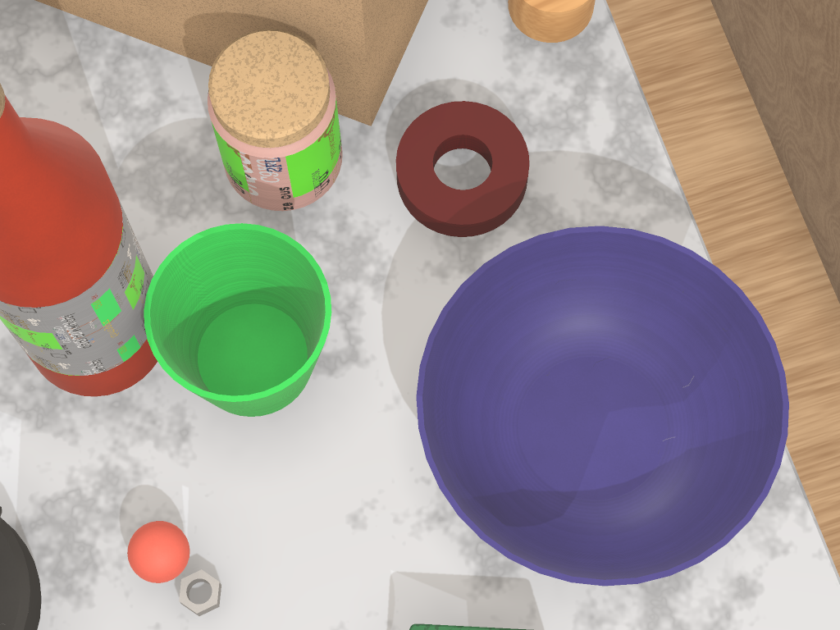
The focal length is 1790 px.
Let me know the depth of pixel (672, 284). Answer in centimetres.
91.9
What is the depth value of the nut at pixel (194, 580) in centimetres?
90.1
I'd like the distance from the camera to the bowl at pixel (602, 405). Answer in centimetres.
93.3
